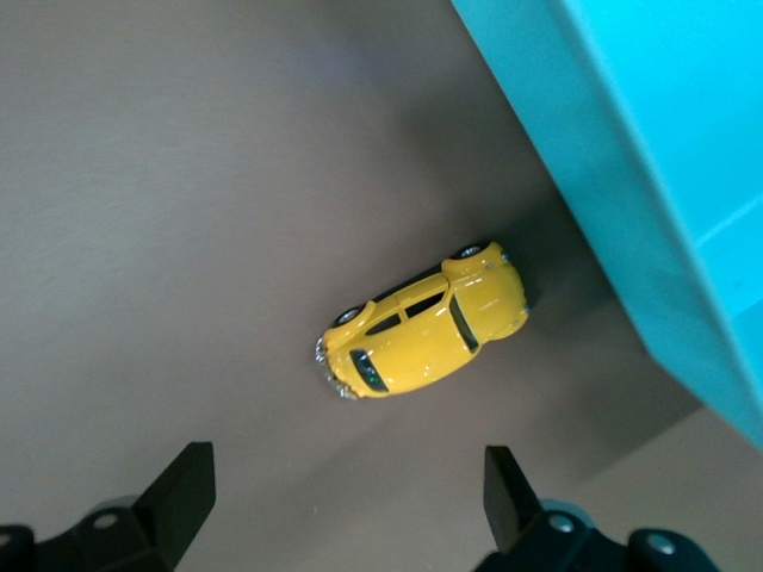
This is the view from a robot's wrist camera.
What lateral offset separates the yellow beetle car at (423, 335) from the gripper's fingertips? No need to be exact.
For the yellow beetle car at (423, 335): 1 in to the right.
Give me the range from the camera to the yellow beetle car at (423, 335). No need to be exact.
The camera is 8 in from the yellow beetle car at (423, 335).
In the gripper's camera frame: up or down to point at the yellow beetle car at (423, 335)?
The gripper should go up.
